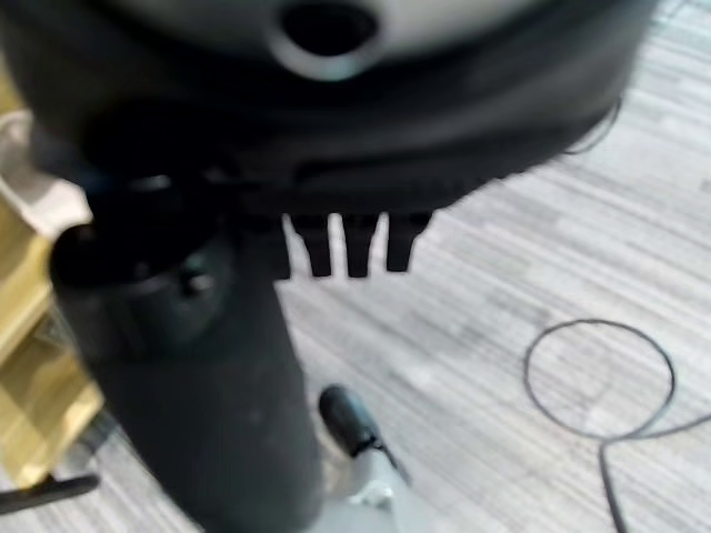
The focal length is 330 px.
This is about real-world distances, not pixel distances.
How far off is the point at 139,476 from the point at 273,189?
688 mm

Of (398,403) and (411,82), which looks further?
(398,403)

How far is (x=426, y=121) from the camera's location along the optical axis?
50mm

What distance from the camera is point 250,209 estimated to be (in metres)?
0.066

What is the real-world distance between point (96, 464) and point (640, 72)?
124.2 cm

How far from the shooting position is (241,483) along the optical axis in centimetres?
8.4

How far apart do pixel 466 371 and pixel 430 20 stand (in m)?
0.549

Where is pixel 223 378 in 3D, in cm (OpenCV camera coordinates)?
(-2.7, 2.1, 7.0)

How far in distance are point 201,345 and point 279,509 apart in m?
0.064

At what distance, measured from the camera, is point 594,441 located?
472mm

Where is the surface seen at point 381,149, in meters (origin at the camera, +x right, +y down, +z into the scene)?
(0.004, -0.020, 0.053)

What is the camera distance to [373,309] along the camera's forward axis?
1.921 ft

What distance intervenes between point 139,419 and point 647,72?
3.150 ft

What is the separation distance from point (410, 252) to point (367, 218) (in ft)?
0.093

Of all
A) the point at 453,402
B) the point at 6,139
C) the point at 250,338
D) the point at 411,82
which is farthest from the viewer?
the point at 453,402

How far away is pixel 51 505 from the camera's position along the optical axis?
1.816 feet

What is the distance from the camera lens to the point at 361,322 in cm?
58.1

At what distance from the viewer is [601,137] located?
25.07 inches

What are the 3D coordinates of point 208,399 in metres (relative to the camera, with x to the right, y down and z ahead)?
(-0.030, 0.025, 0.070)

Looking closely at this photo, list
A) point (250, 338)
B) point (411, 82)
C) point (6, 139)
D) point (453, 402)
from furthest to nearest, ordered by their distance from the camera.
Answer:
point (453, 402), point (6, 139), point (250, 338), point (411, 82)

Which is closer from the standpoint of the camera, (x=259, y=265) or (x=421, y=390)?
(x=259, y=265)

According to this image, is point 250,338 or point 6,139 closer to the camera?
point 250,338

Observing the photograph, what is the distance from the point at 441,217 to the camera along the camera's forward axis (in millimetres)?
628
